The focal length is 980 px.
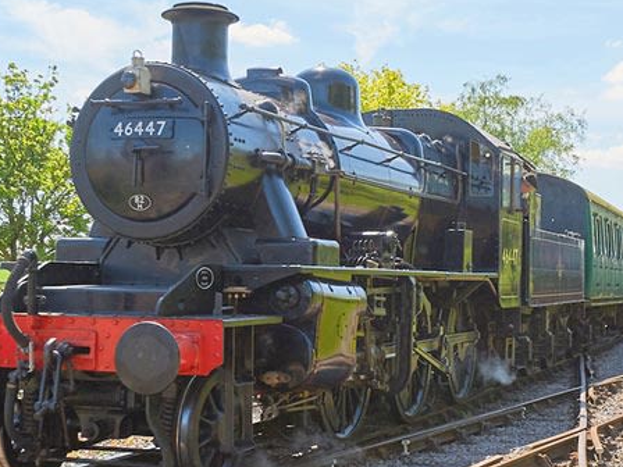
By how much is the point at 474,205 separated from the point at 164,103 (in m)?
5.55

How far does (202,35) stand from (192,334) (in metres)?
2.69

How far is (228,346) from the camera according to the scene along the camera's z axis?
6.38 metres

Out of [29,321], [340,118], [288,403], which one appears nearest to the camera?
[29,321]

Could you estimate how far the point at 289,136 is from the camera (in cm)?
779

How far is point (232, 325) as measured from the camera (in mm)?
6149

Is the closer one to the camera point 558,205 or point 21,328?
point 21,328

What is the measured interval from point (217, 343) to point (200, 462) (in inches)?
34.0

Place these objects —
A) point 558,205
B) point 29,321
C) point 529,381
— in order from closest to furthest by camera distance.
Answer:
1. point 29,321
2. point 529,381
3. point 558,205

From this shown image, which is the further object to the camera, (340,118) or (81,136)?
(340,118)

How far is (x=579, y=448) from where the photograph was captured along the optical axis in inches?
316

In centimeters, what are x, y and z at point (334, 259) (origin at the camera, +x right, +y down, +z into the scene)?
(17, 19, 728)

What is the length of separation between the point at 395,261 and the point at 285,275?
102 inches

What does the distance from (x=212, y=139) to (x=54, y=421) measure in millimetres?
2227

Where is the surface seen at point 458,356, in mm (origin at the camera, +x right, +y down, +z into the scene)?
(1717, 1441, 11386)

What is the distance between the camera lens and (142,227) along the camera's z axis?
7.17m

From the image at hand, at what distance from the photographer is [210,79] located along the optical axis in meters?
7.41

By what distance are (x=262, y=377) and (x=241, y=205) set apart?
4.18 feet

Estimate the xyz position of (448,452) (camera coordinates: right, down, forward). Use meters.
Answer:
(1.22, 1.95, 8.67)

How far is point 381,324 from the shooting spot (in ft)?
29.4

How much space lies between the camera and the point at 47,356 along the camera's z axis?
626 centimetres

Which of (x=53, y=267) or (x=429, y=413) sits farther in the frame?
(x=429, y=413)

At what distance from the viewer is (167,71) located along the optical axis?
7.22 meters
